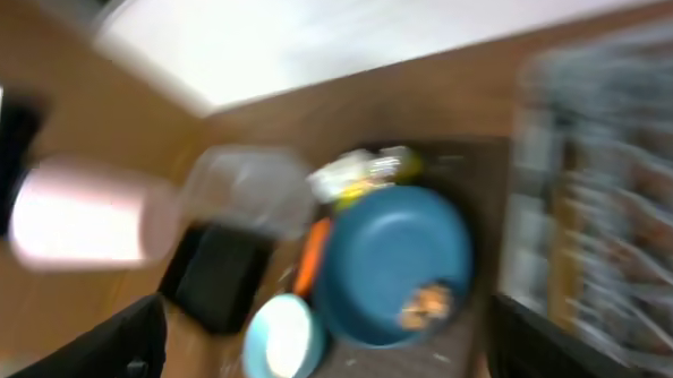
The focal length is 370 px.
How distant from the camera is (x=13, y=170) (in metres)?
0.29

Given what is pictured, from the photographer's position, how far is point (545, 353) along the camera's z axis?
0.217 feet

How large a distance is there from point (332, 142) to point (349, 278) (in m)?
0.28

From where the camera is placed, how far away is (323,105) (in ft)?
2.53

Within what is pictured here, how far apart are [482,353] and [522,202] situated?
27.2 centimetres

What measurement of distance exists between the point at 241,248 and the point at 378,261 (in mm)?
326

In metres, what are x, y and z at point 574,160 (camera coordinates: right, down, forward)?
(0.254, -0.031, 0.396)

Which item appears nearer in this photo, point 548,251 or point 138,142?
point 548,251

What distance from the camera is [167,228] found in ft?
0.88

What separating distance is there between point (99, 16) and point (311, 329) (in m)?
0.90

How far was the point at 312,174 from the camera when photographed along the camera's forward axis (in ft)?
2.26

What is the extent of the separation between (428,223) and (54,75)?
3.145ft

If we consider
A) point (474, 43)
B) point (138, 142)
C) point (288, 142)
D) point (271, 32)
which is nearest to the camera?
point (474, 43)

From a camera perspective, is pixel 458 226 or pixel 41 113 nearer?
pixel 41 113

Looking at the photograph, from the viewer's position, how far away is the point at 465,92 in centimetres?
55.5

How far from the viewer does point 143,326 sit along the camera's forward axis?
0.08 m

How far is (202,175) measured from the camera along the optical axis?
2.617ft

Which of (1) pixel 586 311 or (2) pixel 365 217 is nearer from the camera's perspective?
(1) pixel 586 311

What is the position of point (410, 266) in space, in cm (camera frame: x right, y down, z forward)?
(9.4, 9.9, 47.2)

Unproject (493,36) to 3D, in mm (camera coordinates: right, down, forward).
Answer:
(240, -233, 567)

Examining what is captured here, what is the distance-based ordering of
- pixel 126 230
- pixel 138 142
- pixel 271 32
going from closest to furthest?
pixel 126 230 → pixel 271 32 → pixel 138 142

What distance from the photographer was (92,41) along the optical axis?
928 mm

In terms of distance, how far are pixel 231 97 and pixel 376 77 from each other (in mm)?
493
